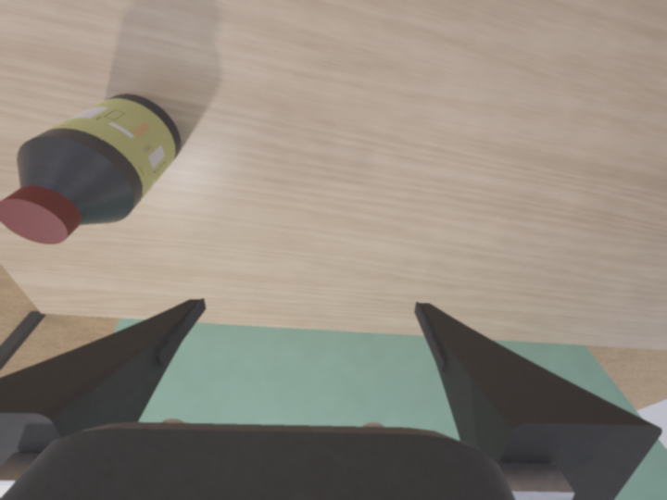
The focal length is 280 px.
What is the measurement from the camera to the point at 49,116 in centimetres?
23.2

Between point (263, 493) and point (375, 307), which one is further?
point (375, 307)

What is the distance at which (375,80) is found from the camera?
229mm

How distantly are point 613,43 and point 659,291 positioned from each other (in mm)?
461

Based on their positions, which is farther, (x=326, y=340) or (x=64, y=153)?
(x=326, y=340)

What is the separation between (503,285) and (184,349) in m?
0.64

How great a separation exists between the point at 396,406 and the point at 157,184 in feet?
2.04

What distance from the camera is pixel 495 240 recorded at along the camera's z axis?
1.179 ft

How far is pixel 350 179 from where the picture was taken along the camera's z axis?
0.29 metres

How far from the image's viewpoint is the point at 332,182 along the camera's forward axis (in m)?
0.29

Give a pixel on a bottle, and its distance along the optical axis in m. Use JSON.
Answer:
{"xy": [90, 168], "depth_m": 0.162}

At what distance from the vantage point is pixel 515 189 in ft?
1.01

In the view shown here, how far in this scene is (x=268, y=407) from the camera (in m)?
0.56

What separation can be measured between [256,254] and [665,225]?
529mm

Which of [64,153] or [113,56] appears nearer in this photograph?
[64,153]

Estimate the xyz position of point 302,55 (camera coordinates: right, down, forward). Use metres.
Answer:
(-0.024, -0.150, 0.214)

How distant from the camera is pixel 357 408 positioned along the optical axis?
1.961ft

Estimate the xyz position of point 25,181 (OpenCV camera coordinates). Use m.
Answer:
(-0.167, -0.037, 0.151)
